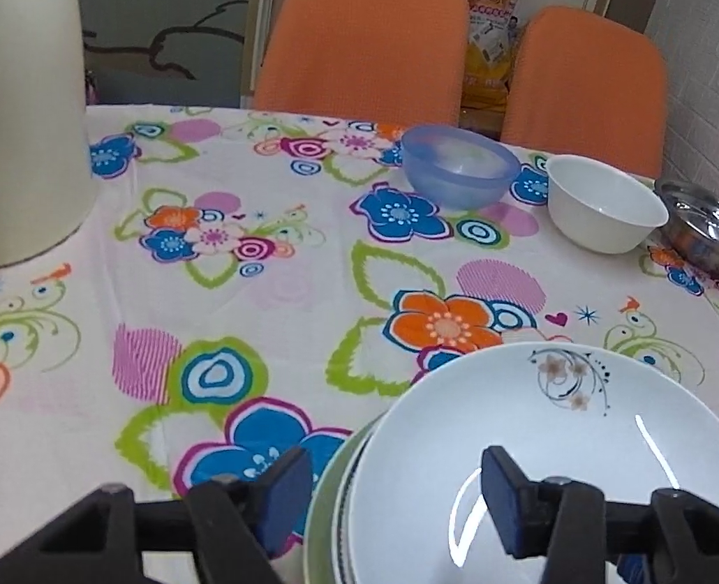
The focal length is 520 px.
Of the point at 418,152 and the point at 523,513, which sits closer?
the point at 523,513

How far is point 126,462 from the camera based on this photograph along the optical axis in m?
0.210

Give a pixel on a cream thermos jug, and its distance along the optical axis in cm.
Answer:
(3, 98), 23.3 cm

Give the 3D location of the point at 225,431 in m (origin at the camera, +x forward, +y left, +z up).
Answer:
(0.233, 0.064, -0.064)

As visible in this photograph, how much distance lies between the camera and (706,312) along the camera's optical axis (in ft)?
1.208

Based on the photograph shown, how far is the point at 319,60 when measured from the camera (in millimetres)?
873

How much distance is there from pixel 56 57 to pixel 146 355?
19.2cm

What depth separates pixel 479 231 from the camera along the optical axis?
0.401m

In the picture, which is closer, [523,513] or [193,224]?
[523,513]

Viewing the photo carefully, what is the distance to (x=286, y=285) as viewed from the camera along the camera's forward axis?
12.53 inches

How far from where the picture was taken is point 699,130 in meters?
0.997

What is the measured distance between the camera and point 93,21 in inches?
49.72

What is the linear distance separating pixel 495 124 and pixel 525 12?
0.388 meters

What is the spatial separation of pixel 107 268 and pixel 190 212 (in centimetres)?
8.2

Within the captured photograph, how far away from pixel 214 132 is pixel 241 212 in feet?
0.487

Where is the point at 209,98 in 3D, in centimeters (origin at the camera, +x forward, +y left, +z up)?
(145.2, 46.3, 58.6)

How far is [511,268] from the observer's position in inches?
14.51

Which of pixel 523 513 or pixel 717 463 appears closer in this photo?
pixel 523 513

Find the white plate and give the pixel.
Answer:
(558,467)
